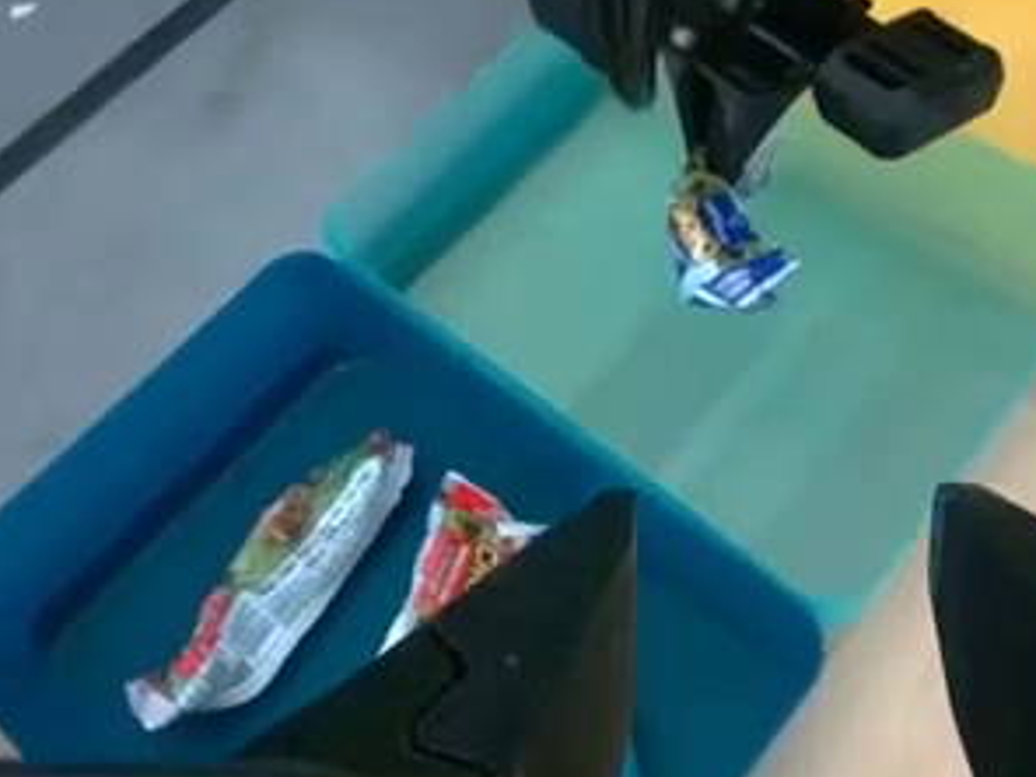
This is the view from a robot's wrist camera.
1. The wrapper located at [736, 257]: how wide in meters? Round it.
about 0.03m
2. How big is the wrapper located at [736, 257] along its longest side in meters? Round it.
about 0.05m
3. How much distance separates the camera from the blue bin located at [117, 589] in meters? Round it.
about 0.44m
